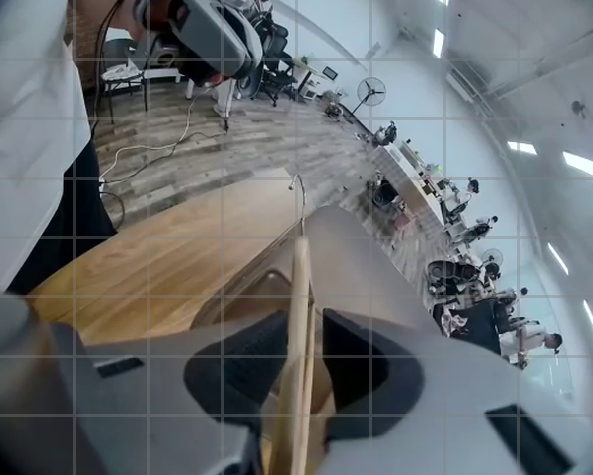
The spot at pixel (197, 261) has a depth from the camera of 1 foot.
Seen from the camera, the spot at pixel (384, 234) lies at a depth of 7 feet.
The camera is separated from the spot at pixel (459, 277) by 7 feet.
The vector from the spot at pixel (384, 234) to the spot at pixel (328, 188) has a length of 3 feet.
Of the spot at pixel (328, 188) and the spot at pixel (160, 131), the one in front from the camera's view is the spot at pixel (160, 131).
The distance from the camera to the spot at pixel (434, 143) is 11 feet.
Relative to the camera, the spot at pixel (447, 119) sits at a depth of 9 feet.
